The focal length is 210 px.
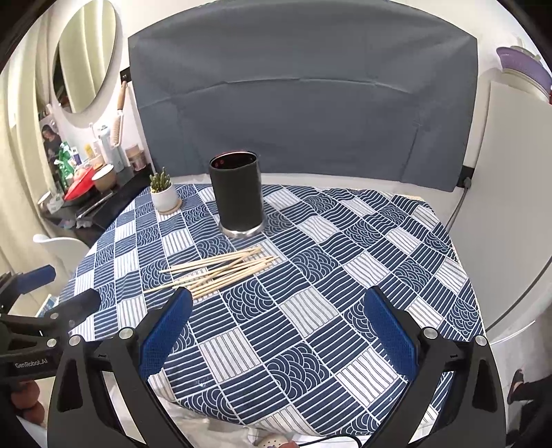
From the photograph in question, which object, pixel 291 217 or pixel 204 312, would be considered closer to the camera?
pixel 204 312

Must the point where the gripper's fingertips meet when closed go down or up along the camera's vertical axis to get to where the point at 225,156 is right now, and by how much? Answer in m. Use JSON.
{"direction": "up", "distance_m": 0.198}

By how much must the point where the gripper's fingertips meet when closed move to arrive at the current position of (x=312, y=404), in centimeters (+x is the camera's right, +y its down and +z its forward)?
(4.8, 19.7, 8.0)

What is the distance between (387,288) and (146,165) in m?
0.880

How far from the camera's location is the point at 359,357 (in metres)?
0.256

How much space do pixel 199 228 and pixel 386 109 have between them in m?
0.610

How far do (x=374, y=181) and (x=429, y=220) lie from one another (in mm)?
237

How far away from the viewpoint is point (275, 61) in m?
0.446

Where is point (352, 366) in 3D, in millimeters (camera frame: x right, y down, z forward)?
(111, 199, 247)

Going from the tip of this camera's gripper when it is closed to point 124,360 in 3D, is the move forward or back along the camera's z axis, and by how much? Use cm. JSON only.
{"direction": "back", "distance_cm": 8.0}

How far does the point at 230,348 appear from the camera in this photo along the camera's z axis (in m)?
0.280

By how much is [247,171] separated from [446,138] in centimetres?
64.3

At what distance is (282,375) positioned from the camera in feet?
0.808

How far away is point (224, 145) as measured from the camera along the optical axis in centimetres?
64.0

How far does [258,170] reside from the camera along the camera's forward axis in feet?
1.359

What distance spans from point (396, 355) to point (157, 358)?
0.100 metres

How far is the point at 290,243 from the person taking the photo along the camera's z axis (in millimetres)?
448

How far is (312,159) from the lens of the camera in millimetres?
633

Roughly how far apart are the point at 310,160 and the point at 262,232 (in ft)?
1.004

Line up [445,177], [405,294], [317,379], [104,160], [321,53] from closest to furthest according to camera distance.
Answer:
[317,379] < [405,294] < [321,53] < [445,177] < [104,160]

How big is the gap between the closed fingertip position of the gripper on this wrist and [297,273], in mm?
261

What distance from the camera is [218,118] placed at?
578 mm

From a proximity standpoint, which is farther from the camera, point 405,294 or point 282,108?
point 282,108

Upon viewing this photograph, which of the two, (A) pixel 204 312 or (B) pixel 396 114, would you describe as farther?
(B) pixel 396 114

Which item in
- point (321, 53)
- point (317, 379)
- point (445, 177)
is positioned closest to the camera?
point (317, 379)

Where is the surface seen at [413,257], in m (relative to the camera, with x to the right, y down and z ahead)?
(0.302, 0.062, 0.391)

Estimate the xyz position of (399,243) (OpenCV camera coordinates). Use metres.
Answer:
(0.283, 0.033, 0.425)
